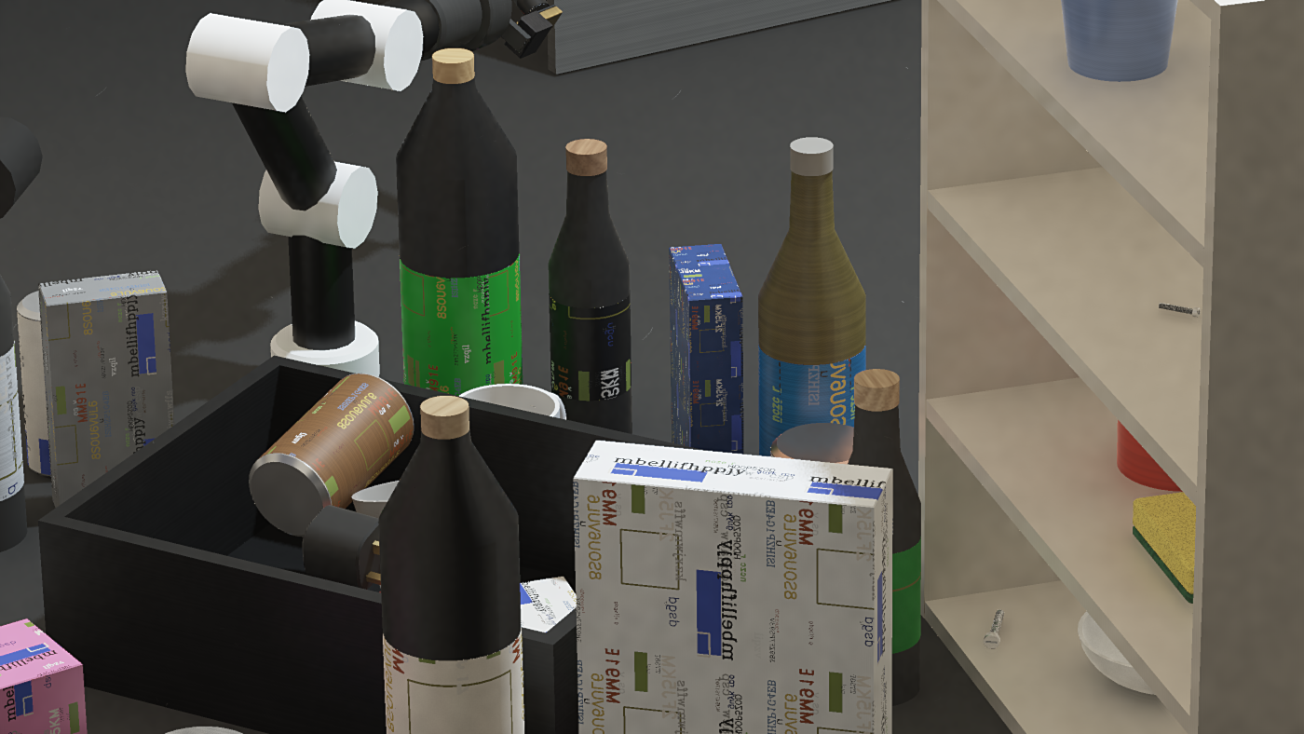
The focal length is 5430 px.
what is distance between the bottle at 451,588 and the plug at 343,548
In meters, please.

0.27 m

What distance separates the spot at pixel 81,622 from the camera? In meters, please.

3.69 m

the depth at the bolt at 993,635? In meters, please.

3.70 m

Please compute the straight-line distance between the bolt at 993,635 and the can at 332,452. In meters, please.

0.47 m

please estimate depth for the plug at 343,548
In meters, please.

3.63 m

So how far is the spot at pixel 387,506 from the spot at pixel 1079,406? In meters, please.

0.55 m

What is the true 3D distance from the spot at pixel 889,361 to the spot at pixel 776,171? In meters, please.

0.39 m

